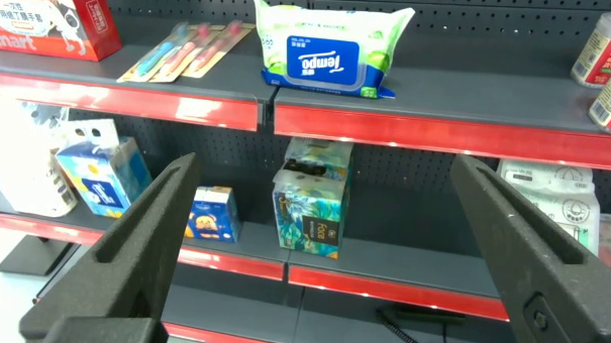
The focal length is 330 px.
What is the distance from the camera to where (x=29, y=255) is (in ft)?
4.341

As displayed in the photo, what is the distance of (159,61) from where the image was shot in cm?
52.0

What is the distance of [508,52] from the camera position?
56.5cm

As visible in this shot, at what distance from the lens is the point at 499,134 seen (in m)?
0.407

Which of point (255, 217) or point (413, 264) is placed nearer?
point (413, 264)

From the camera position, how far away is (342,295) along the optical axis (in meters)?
1.044

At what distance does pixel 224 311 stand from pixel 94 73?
760 mm

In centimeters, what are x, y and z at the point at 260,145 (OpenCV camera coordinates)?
(-11.5, -6.6, 87.2)

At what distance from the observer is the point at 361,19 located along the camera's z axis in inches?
15.73

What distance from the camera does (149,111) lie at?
481 mm

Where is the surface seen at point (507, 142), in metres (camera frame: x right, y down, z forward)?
(0.247, -0.035, 0.409)

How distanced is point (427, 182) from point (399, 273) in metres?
0.265

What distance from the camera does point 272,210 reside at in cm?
82.4

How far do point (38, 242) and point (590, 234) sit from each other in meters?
1.804

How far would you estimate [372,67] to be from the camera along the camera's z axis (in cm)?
42.2

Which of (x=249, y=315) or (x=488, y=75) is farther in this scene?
(x=249, y=315)

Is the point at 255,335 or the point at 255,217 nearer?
the point at 255,217

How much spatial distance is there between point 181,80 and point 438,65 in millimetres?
394

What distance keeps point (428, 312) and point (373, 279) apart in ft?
1.440

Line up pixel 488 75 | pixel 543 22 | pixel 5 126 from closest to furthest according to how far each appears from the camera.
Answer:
1. pixel 488 75
2. pixel 543 22
3. pixel 5 126

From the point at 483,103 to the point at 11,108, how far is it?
2.838 ft

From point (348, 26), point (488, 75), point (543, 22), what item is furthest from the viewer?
point (543, 22)

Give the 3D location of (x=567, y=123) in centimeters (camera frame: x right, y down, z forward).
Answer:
(31.1, -5.7, 40.1)
